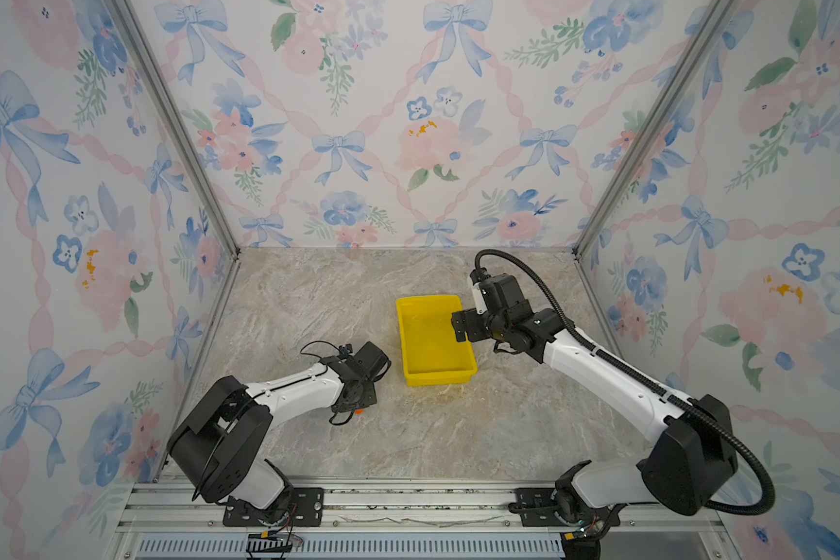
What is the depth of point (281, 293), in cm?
111.3
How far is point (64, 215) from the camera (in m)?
0.590
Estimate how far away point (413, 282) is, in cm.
114.8
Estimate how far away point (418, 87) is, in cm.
86.6
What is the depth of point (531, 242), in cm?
124.3
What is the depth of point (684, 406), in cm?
43.7
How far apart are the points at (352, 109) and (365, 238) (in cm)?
42.6
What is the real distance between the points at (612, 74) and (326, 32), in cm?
65.7
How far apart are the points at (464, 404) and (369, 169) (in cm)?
68.8
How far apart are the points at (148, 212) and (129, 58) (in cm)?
31.9
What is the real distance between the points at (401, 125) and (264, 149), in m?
0.376
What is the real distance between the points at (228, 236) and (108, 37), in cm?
58.0
